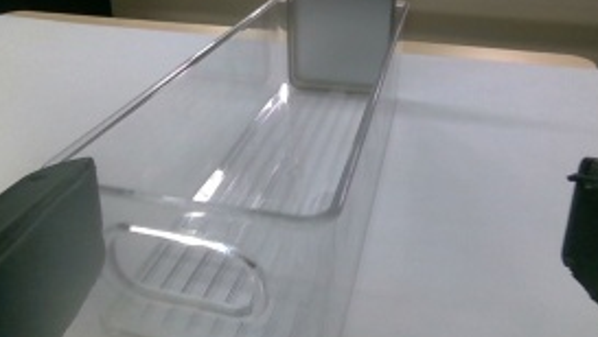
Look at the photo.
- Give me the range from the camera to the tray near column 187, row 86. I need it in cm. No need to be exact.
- approx. 24 cm
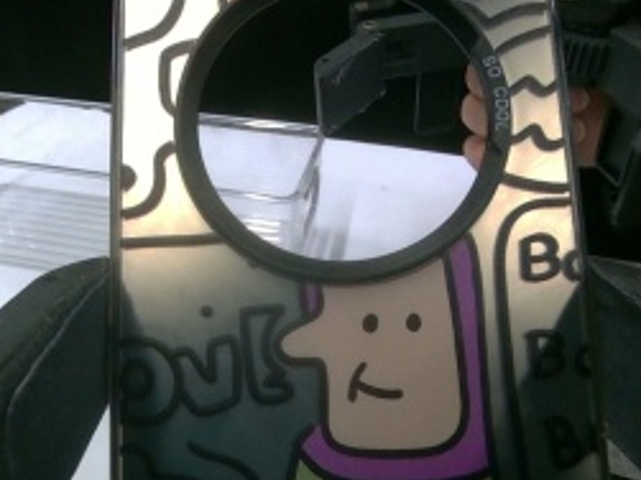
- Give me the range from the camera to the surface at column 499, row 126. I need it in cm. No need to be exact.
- approx. 9 cm
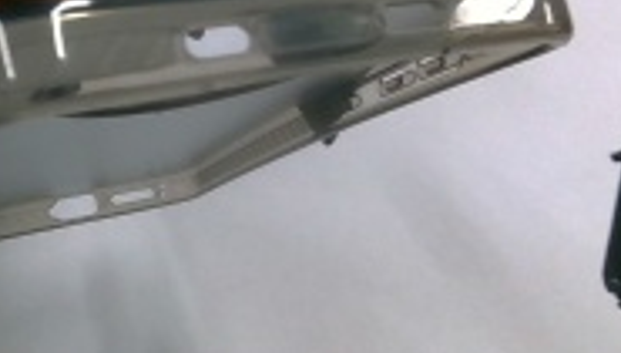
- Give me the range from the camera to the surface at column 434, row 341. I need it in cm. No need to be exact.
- approx. 26 cm
